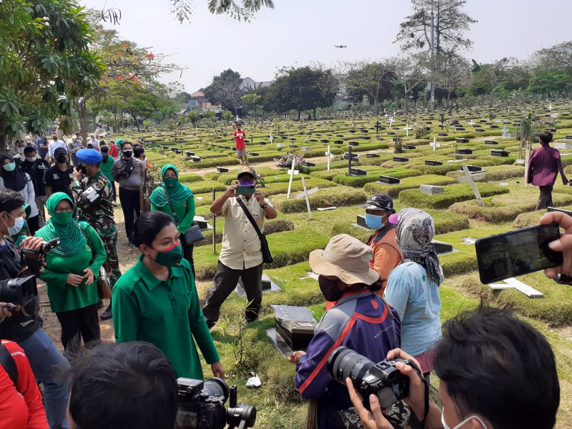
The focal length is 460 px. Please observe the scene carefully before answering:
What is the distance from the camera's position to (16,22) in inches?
197

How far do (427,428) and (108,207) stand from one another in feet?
14.8

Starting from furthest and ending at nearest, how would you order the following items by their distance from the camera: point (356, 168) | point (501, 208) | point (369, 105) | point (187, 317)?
1. point (369, 105)
2. point (356, 168)
3. point (501, 208)
4. point (187, 317)

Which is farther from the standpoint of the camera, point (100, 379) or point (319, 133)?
point (319, 133)

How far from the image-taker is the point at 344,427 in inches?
79.5

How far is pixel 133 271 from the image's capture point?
97.8 inches

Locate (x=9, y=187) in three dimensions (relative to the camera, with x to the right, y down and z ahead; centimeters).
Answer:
(-431, -43, 716)

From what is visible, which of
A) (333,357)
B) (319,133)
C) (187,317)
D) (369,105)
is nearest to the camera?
(333,357)

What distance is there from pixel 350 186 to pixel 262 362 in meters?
8.72

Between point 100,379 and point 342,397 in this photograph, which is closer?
point 100,379

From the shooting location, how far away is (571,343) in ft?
14.9

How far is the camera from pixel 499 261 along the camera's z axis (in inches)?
69.1

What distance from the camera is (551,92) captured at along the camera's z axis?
5391 cm

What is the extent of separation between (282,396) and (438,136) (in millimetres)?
20423

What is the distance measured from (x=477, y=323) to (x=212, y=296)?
11.8 ft

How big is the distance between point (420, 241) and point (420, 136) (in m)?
20.8

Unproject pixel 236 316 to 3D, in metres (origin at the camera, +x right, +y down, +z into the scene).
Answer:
(-0.51, 1.04, 4.68)

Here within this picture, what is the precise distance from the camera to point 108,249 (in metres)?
5.31

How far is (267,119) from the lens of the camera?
54.3 metres

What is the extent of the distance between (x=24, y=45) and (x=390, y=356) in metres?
6.57

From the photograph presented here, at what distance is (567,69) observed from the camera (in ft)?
183

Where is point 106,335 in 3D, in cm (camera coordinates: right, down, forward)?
(-195, 131, 498)
